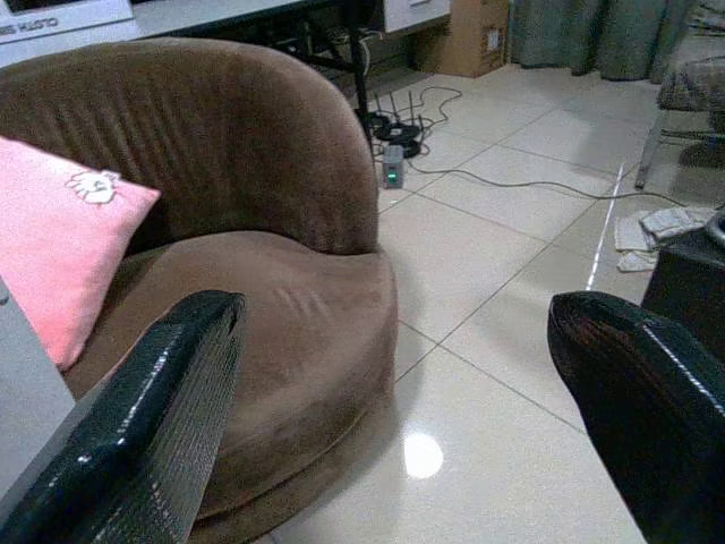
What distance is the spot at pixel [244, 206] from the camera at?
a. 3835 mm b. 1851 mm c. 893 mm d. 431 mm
c
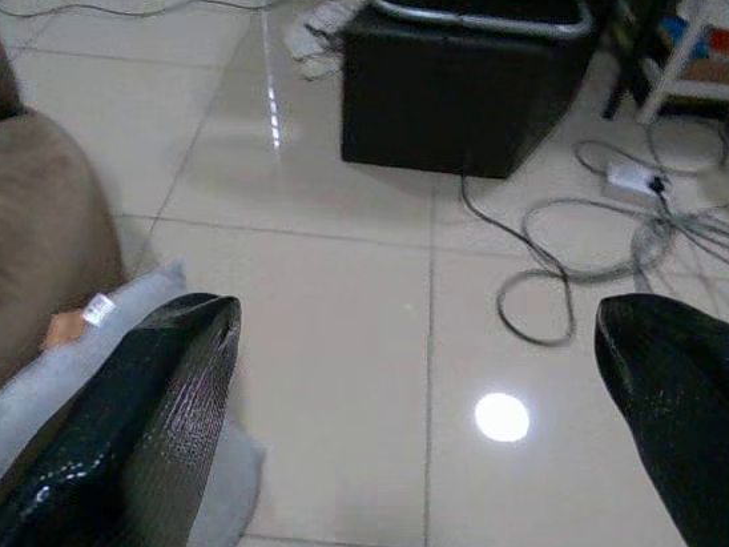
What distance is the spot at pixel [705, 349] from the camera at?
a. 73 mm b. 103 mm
a
